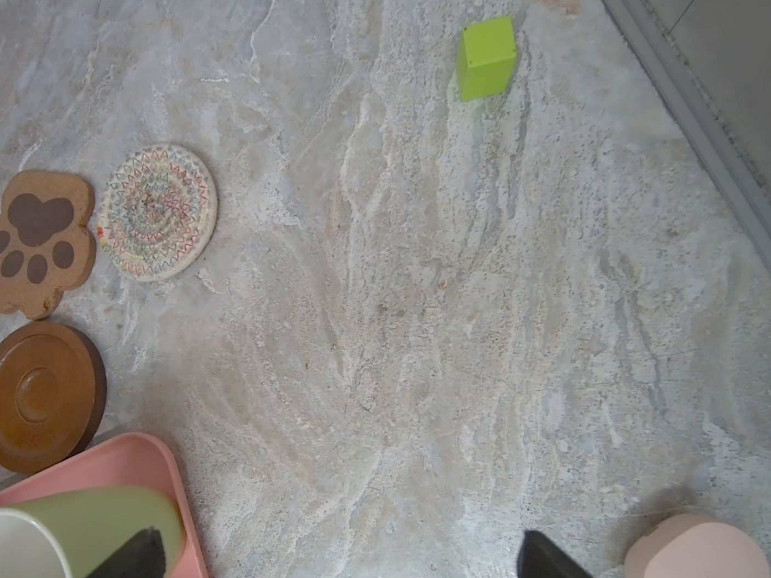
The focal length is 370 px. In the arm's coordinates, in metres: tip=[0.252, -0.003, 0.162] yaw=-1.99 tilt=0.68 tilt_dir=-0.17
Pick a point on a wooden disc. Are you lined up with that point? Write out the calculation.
Wooden disc: at (42, 384)
Going straight down, the gripper lands at: (381, 466)
Offset right in the picture ~ -0.270 m
Offset up in the picture ~ 0.051 m
Picture right, in the arm's axes = (cos(yaw), sin(yaw)) = (cos(-1.99), sin(-1.99)) = (-0.407, -0.913)
Picture up, in the arm's axes = (-sin(yaw), cos(yaw)) = (0.913, -0.407)
Move = offset right * picture right + offset up * picture up = -0.270 * (-0.407, -0.913) + 0.051 * (0.913, -0.407) = (0.156, 0.226) m
Goal = tip + move = (0.252, -0.003) + (0.156, 0.226) = (0.408, 0.223) m
Distance to move = sqrt(0.156**2 + 0.226**2) = 0.275 m
Lined up (within 0.02 m)? 0.275 >= 0.02, so no
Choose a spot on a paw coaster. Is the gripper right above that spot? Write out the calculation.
Paw coaster: at (35, 245)
Going straight down, the gripper lands at: (381, 466)
Offset right in the picture ~ -0.292 m
Offset up in the picture ~ 0.162 m
Picture right, in the arm's axes = (cos(yaw), sin(yaw)) = (cos(-1.99), sin(-1.99)) = (-0.407, -0.913)
Picture up, in the arm's axes = (-sin(yaw), cos(yaw)) = (0.913, -0.407)
Move = offset right * picture right + offset up * picture up = -0.292 * (-0.407, -0.913) + 0.162 * (0.913, -0.407) = (0.267, 0.201) m
Goal = tip + move = (0.252, -0.003) + (0.267, 0.201) = (0.519, 0.198) m
Distance to move = sqrt(0.267**2 + 0.201**2) = 0.334 m
Lined up (within 0.02 m)? 0.334 >= 0.02, so no
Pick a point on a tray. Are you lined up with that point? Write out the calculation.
Tray: at (133, 457)
Going straight down, the gripper lands at: (381, 466)
Offset right in the picture ~ -0.183 m
Offset up in the picture ~ 0.001 m
Picture right, in the arm's axes = (cos(yaw), sin(yaw)) = (cos(-1.99), sin(-1.99)) = (-0.407, -0.913)
Picture up, in the arm's axes = (-sin(yaw), cos(yaw)) = (0.913, -0.407)
Move = offset right * picture right + offset up * picture up = -0.183 * (-0.407, -0.913) + 0.001 * (0.913, -0.407) = (0.075, 0.167) m
Goal = tip + move = (0.252, -0.003) + (0.075, 0.167) = (0.327, 0.164) m
Distance to move = sqrt(0.075**2 + 0.167**2) = 0.183 m
Lined up (within 0.02 m)? 0.183 >= 0.02, so no
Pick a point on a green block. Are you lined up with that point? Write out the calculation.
Green block: at (487, 56)
Going straight down, the gripper lands at: (381, 466)
Offset right in the picture ~ 0.076 m
Offset up in the picture ~ 0.245 m
Picture right, in the arm's axes = (cos(yaw), sin(yaw)) = (cos(-1.99), sin(-1.99)) = (-0.407, -0.913)
Picture up, in the arm's axes = (-sin(yaw), cos(yaw)) = (0.913, -0.407)
Move = offset right * picture right + offset up * picture up = 0.076 * (-0.407, -0.913) + 0.245 * (0.913, -0.407) = (0.193, -0.169) m
Goal = tip + move = (0.252, -0.003) + (0.193, -0.169) = (0.445, -0.172) m
Distance to move = sqrt(0.193**2 + (-0.169)**2) = 0.257 m
Lined up (within 0.02 m)? 0.257 >= 0.02, so no
